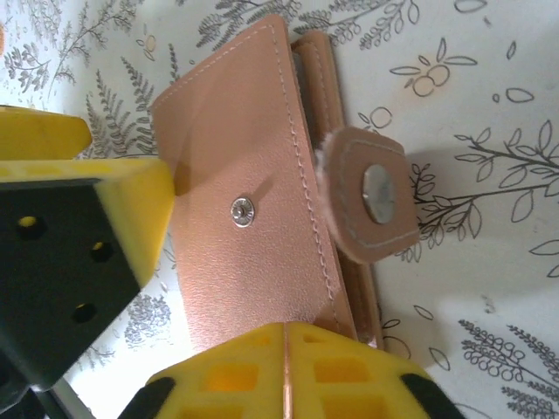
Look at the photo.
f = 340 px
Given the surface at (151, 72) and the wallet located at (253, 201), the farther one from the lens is the surface at (151, 72).
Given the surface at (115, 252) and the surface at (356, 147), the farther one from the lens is the surface at (115, 252).
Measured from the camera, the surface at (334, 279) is nine centimetres away.
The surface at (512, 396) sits eight centimetres from the camera.
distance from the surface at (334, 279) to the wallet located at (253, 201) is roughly three centimetres
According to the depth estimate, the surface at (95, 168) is nine centimetres from the camera.
